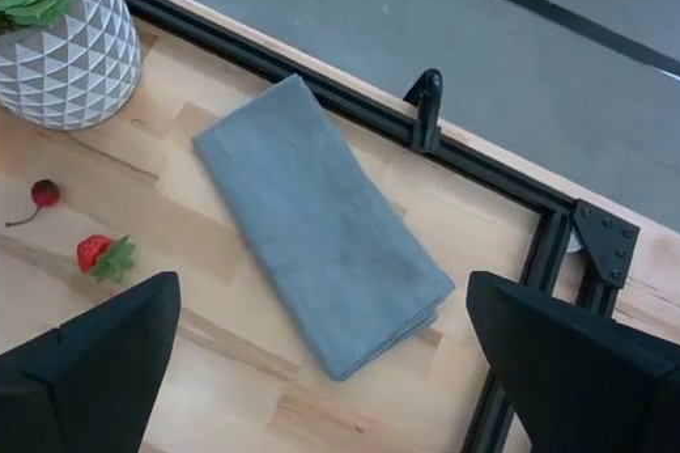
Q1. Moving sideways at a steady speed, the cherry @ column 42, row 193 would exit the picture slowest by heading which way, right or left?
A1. Right

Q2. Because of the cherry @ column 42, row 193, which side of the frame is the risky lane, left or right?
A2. Left

